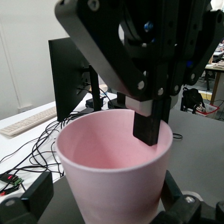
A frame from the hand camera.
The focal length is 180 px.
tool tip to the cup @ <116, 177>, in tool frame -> 1.0cm right / 3.5cm up / 6.6cm back
